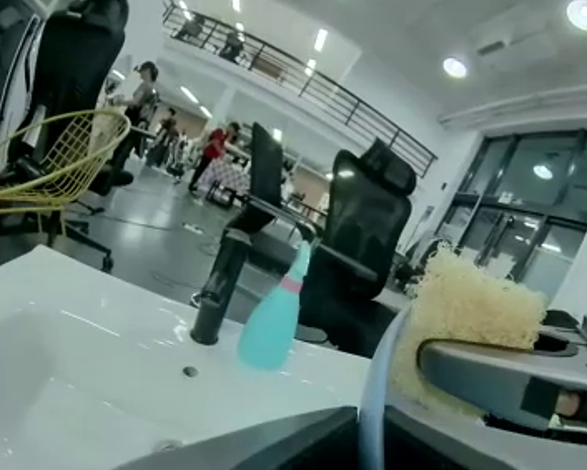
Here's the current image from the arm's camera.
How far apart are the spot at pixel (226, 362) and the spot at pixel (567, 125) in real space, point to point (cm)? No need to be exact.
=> 569
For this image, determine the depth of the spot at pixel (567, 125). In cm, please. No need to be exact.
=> 267
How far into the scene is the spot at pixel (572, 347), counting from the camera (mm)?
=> 73
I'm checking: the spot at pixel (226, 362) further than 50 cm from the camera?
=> no
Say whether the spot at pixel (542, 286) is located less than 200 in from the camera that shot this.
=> yes
